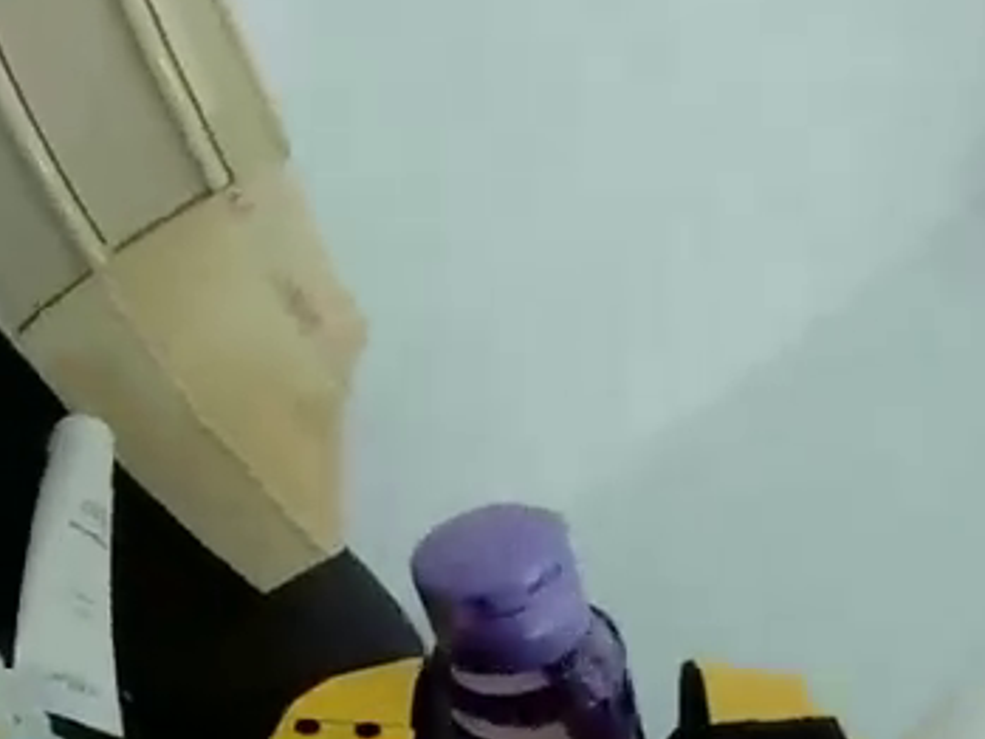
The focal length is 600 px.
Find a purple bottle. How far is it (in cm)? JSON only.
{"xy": [532, 658], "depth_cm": 8.5}
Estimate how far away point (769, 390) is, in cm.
83.3
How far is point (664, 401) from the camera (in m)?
0.792
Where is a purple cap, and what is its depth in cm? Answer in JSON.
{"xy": [495, 573], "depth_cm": 8.4}
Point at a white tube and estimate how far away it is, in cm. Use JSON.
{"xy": [63, 621], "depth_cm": 12.5}
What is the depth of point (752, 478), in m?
0.747
